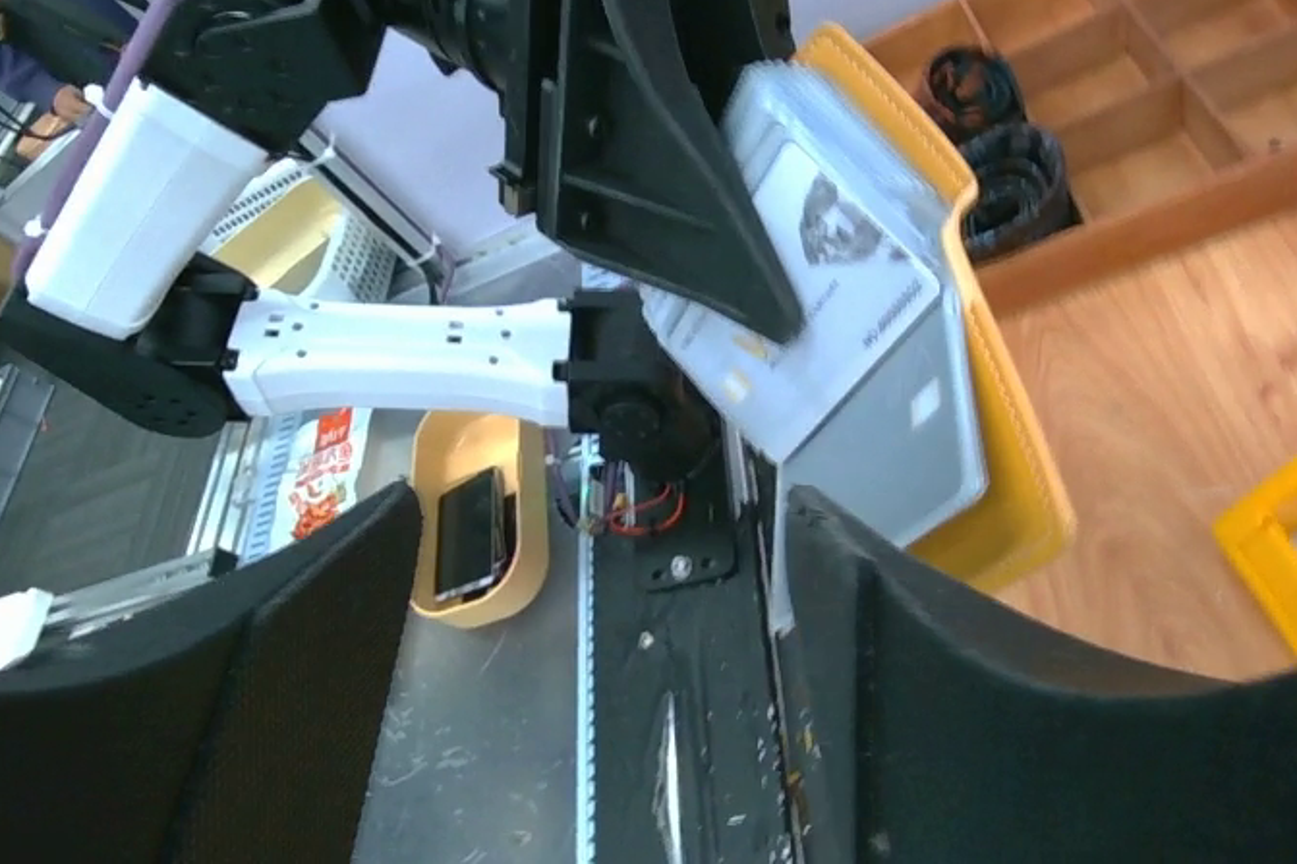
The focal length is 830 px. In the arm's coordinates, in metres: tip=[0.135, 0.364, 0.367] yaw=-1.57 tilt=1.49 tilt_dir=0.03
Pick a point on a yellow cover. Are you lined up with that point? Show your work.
Yellow cover: pixel (1009, 534)
Going straight down, the gripper lands at: (932, 810)
Offset right in the image: about 0.065 m
Offset up in the image: about 0.005 m
Image right, in the arm's axes = (cos(yaw), sin(yaw)) = (cos(-1.57), sin(-1.57)) = (0.001, -1.000)
Image up, in the arm's axes = (-sin(yaw), cos(yaw)) = (1.000, 0.001)
Move = offset right * image right + offset up * image up = 0.065 * (0.001, -1.000) + 0.005 * (1.000, 0.001) = (0.005, -0.065) m
Target = tip + move = (0.135, 0.364) + (0.005, -0.065) = (0.140, 0.299) m
Length of the move = sqrt(0.005^2 + (-0.065)^2) = 0.065 m
Lined up (within 0.02 m)? 0.065 >= 0.02, so no
